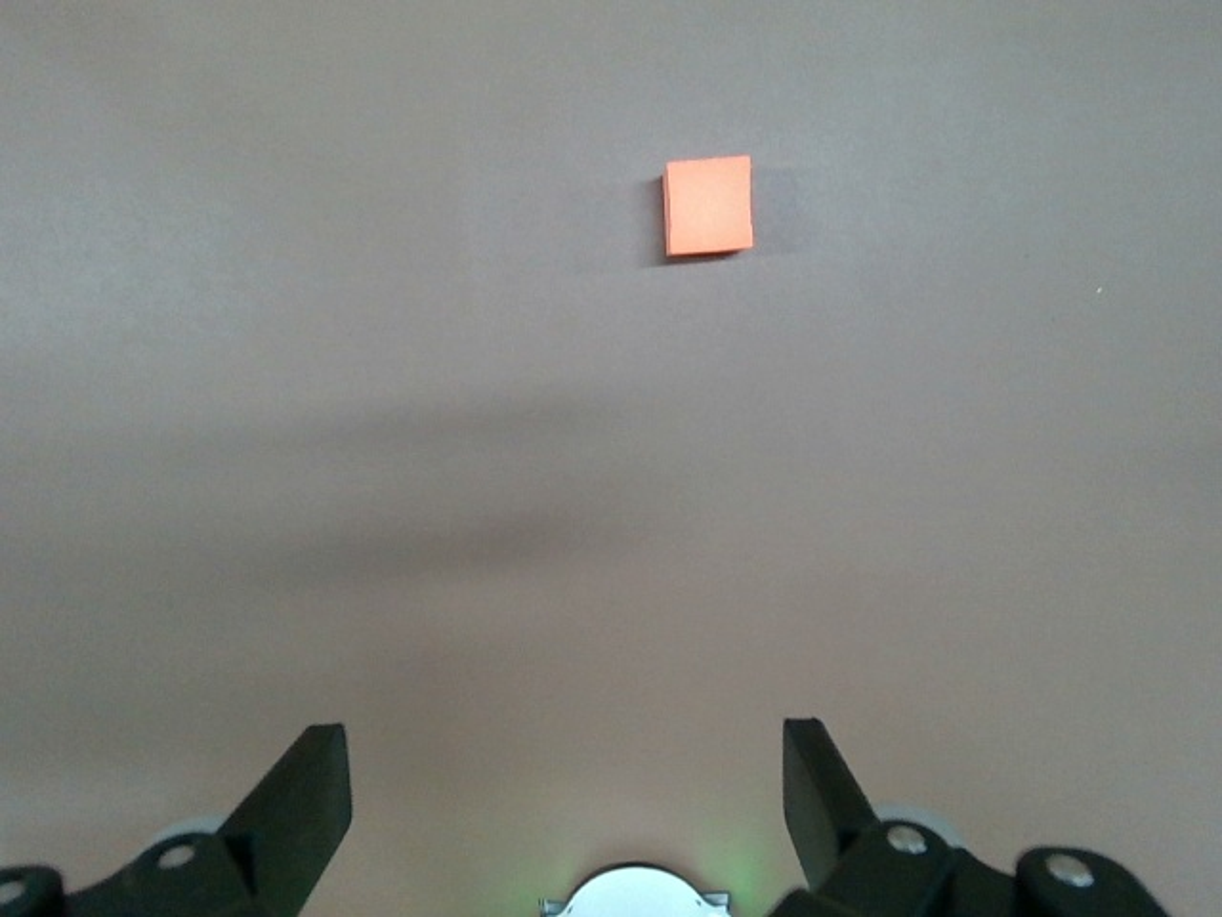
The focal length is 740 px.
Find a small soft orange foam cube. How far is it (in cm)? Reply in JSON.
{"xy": [707, 191], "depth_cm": 53.1}
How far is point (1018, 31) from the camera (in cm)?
54.0
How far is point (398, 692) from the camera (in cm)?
67.2
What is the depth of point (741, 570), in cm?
63.9
